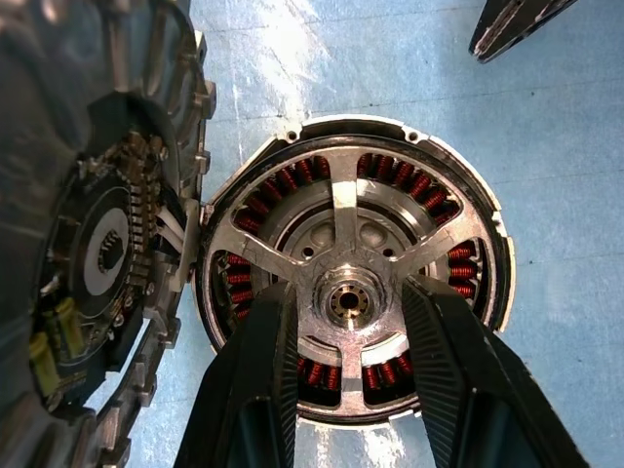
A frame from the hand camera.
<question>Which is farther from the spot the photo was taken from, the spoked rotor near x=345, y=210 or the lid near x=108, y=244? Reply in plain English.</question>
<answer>Comparing how far the spoked rotor near x=345, y=210 and the lid near x=108, y=244 are from the camera, the farther is the spoked rotor.</answer>
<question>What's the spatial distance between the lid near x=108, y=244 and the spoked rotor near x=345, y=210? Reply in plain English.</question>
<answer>In the real scene, the lid near x=108, y=244 and the spoked rotor near x=345, y=210 are separated by 5.6 centimetres, point to point.</answer>
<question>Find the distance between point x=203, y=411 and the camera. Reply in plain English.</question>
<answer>Looking through the camera, point x=203, y=411 is about 5.8 centimetres away.</answer>
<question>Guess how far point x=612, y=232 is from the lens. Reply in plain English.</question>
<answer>Along the camera's viewing axis, point x=612, y=232 is 14.6 centimetres out.</answer>
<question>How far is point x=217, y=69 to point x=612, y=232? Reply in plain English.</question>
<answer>The direct distance between point x=217, y=69 and point x=612, y=232 works out to 16.5 centimetres.</answer>
